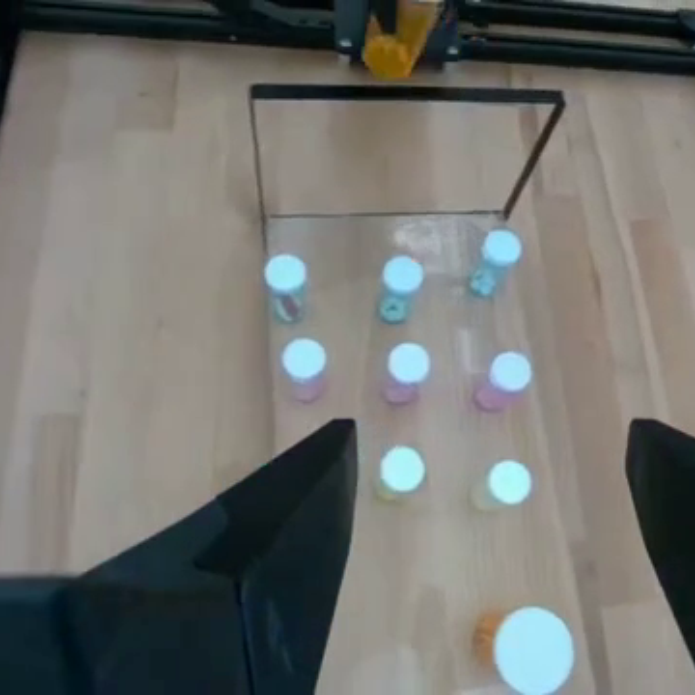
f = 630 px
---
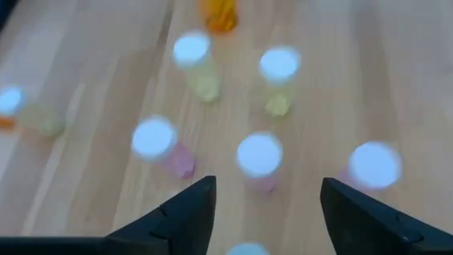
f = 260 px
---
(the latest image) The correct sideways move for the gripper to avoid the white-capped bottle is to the right.
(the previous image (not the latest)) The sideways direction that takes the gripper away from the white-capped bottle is left.
